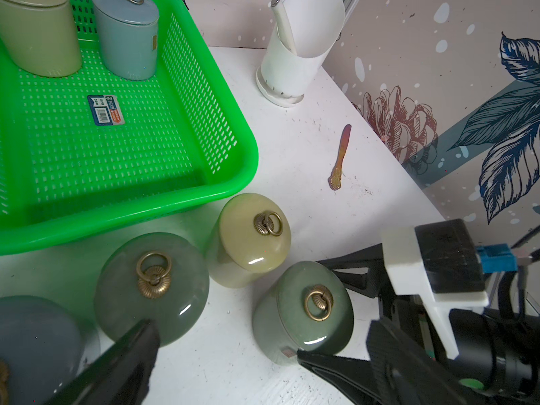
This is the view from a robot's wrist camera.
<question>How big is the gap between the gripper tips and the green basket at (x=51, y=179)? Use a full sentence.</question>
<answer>The straight-line distance between the gripper tips and the green basket at (x=51, y=179) is 29.1 centimetres.</answer>
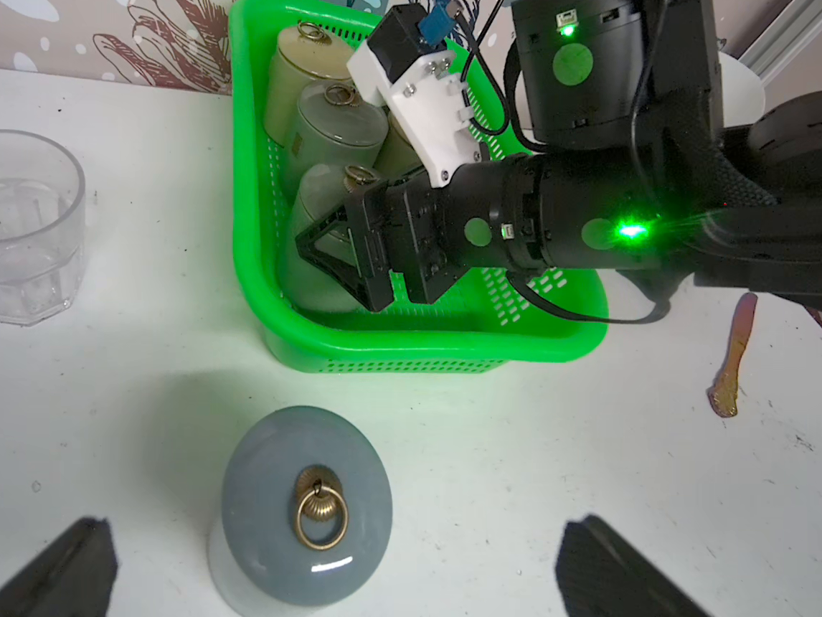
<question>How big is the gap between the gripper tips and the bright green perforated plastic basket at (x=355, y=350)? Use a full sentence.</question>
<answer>The straight-line distance between the gripper tips and the bright green perforated plastic basket at (x=355, y=350) is 16.1 centimetres.</answer>
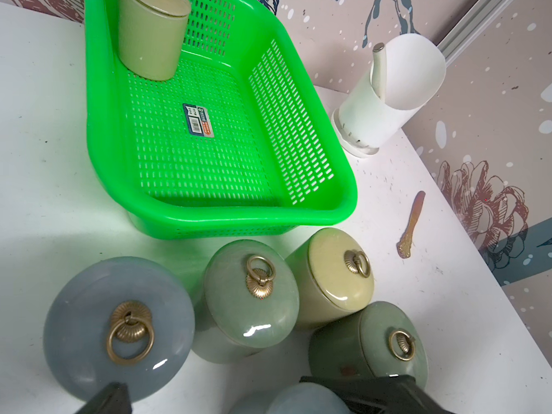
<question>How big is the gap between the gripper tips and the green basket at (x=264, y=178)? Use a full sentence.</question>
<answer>The straight-line distance between the gripper tips and the green basket at (x=264, y=178) is 32.3 centimetres.</answer>
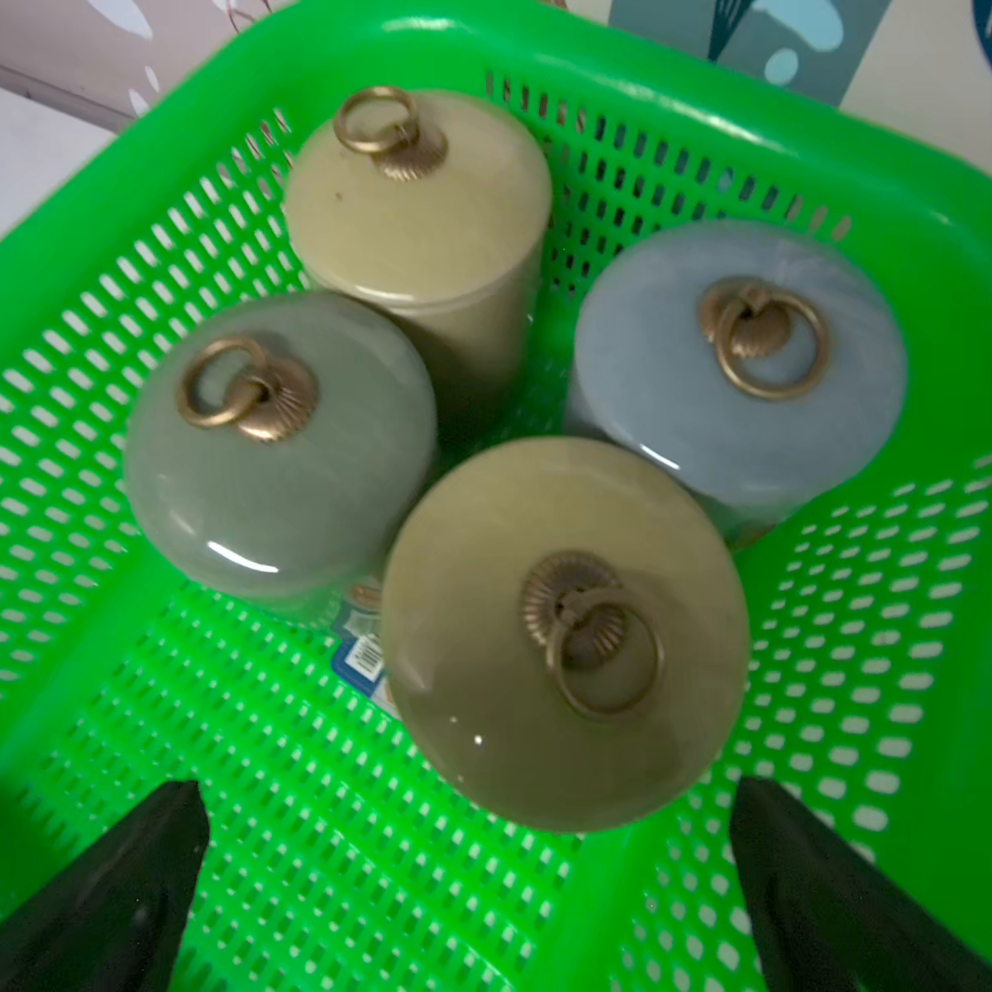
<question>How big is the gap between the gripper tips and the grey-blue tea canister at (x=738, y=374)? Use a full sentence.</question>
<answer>The straight-line distance between the gripper tips and the grey-blue tea canister at (x=738, y=374) is 10.4 centimetres.</answer>
